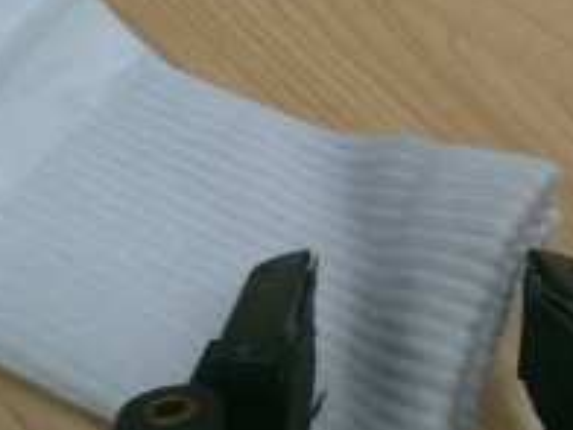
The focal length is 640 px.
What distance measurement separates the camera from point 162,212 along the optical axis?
13.2 centimetres

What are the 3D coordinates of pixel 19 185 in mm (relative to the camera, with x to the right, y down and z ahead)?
(-54, -6, 137)

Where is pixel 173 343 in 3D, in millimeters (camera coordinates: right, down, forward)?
(-20, 23, 116)

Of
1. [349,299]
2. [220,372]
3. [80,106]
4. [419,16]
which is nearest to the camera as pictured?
[220,372]

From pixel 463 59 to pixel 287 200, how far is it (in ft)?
0.207

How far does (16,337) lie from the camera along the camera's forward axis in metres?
0.120

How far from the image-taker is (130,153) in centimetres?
13.9

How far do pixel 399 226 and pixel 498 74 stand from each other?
0.235ft

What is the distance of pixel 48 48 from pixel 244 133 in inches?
2.08

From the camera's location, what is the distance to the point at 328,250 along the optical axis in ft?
0.378

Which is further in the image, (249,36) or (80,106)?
(249,36)

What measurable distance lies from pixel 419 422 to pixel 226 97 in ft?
0.277

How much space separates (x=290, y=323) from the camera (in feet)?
0.257

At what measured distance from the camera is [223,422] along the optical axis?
0.212 feet

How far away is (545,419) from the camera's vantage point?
83 millimetres

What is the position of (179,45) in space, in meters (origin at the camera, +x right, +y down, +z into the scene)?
(-0.026, -0.042, 0.169)

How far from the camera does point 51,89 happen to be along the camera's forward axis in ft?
0.487

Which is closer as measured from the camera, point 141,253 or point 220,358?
point 220,358

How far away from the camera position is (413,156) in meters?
0.116

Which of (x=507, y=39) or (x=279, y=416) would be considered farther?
(x=507, y=39)

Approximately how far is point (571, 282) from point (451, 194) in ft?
0.089

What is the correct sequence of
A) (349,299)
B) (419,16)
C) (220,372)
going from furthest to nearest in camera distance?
(419,16) → (349,299) → (220,372)

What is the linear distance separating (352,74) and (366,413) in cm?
9.4
